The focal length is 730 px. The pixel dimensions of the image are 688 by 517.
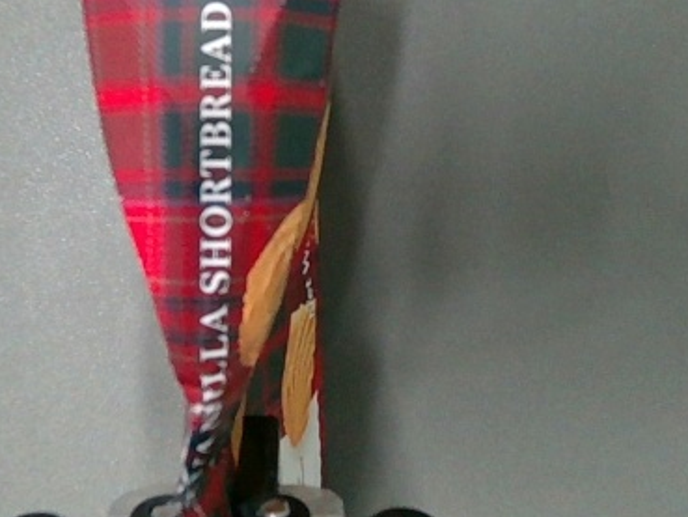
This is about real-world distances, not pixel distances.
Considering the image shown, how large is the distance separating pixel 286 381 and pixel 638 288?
135mm

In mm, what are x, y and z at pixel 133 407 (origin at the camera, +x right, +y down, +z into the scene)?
(-66, 46, 224)

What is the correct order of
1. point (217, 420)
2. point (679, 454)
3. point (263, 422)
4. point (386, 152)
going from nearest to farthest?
point (217, 420)
point (263, 422)
point (386, 152)
point (679, 454)

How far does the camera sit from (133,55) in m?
0.096

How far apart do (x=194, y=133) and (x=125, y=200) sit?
14 mm

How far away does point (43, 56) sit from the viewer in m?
0.197

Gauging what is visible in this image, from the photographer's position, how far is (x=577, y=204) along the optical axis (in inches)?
8.99

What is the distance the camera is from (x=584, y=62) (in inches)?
8.62

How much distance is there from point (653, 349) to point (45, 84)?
0.674 ft

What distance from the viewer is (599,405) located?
9.62 inches

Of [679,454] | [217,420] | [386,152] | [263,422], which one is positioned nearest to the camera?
[217,420]

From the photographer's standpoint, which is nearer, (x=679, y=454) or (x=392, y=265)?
(x=392, y=265)

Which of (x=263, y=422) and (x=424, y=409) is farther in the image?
(x=424, y=409)

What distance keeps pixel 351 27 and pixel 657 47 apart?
0.092 m

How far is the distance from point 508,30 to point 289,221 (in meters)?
0.137

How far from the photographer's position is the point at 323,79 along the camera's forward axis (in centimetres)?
10.2

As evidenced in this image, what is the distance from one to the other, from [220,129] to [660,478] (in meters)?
0.217

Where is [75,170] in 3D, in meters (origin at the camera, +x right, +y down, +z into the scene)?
(-0.079, -0.026, 0.206)

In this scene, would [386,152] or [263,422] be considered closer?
[263,422]

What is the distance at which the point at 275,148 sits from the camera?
10.0 centimetres

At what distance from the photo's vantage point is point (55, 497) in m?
0.227

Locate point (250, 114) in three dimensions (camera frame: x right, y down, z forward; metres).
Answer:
(-0.013, -0.020, 0.098)

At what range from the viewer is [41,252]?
0.687 feet
